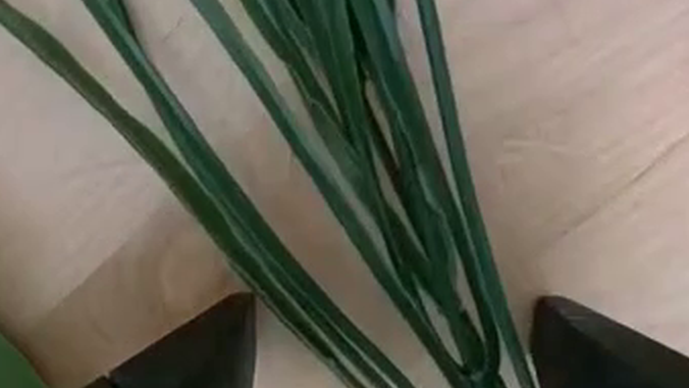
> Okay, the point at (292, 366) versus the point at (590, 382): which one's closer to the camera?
The point at (590, 382), I think.
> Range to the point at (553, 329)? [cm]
It's roughly 9.5 centimetres from the lens.
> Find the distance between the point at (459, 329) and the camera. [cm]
Looks like 10.3 centimetres.
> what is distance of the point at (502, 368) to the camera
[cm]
The depth is 10.8 centimetres.
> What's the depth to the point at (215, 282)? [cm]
Roughly 10.8 centimetres from the viewpoint.
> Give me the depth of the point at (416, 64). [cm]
10.4 centimetres from the camera.
